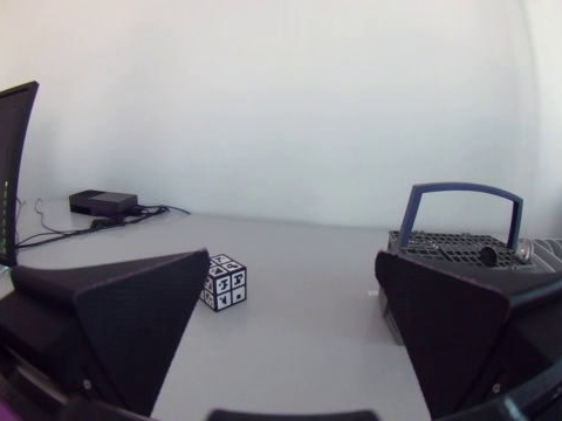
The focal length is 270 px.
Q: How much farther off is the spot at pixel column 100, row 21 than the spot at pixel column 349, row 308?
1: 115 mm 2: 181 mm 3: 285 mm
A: 3
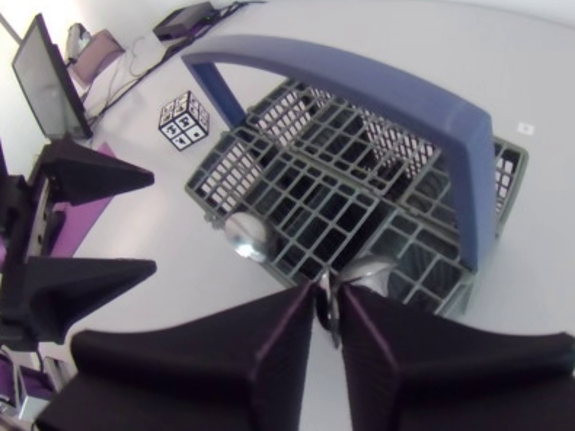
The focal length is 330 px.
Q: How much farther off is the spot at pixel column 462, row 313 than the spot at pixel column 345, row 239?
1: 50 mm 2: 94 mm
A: 1
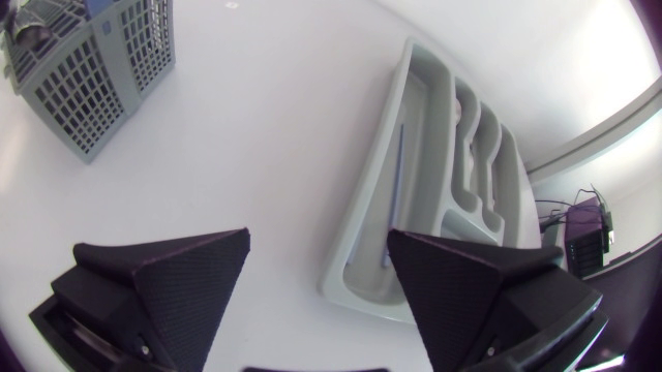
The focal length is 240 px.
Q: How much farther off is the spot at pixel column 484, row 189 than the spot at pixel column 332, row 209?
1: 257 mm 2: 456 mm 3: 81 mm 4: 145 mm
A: 3
